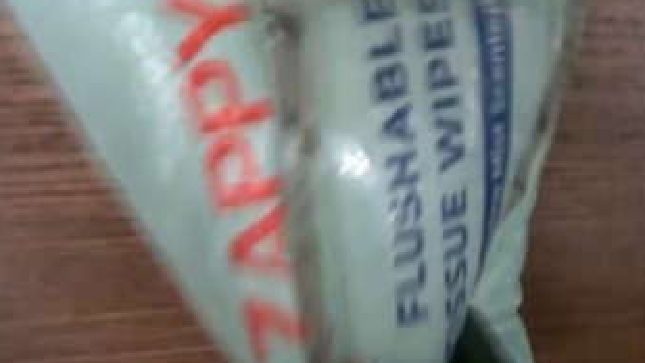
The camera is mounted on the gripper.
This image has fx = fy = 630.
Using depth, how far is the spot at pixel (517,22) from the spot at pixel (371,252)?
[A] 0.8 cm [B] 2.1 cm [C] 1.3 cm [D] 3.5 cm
D
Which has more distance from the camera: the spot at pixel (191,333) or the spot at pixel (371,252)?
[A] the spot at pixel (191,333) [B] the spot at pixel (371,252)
A
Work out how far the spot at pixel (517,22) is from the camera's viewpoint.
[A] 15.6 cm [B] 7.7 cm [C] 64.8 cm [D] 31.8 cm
B
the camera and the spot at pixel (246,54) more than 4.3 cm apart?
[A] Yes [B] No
A
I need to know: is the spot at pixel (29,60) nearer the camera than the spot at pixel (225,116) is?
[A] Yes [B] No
B
